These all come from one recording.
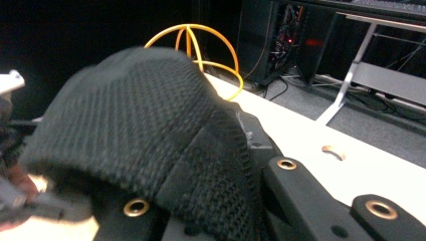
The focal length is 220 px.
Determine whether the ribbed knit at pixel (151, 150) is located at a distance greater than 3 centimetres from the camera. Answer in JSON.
{"estimate": true}
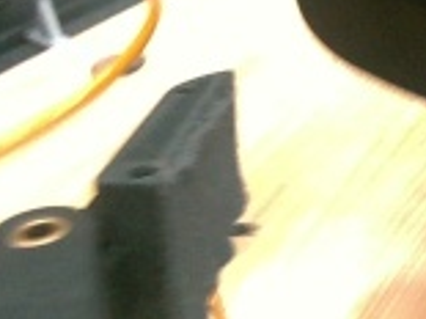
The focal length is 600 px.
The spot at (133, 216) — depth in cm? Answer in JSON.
{"estimate_cm": 8}
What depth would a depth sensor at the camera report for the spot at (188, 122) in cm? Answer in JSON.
{"estimate_cm": 9}
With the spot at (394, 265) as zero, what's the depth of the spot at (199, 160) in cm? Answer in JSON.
{"estimate_cm": -24}
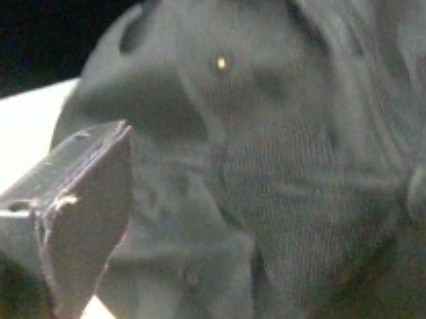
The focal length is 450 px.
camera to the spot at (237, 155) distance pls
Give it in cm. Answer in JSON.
{"estimate_cm": 14}
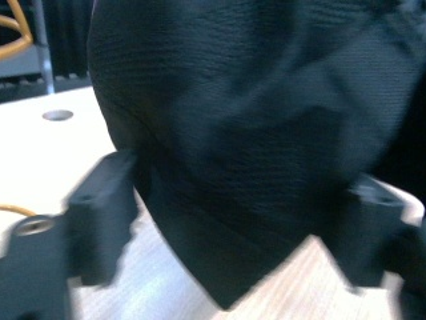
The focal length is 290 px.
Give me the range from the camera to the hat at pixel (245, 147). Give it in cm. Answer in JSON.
{"estimate_cm": 8}
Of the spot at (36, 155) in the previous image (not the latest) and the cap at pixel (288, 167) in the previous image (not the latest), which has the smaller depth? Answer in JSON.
{"estimate": "cap at pixel (288, 167) in the previous image (not the latest)"}
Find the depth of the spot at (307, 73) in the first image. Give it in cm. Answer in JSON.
{"estimate_cm": 182}
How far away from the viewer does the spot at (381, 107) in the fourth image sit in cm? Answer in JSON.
{"estimate_cm": 10}
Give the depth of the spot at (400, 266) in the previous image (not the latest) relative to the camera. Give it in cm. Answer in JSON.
{"estimate_cm": 12}
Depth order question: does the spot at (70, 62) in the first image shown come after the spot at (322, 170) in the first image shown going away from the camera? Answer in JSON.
{"estimate": true}
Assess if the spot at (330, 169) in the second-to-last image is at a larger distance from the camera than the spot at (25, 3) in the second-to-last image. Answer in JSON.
{"estimate": false}
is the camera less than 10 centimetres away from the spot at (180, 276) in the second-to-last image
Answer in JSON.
{"estimate": false}
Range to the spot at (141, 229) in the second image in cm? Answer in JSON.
{"estimate_cm": 8}
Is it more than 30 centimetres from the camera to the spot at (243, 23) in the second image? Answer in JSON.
{"estimate": true}
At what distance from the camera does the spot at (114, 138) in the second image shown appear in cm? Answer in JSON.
{"estimate_cm": 47}
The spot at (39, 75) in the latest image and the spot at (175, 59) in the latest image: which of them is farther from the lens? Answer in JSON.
{"estimate": "spot at (39, 75) in the latest image"}
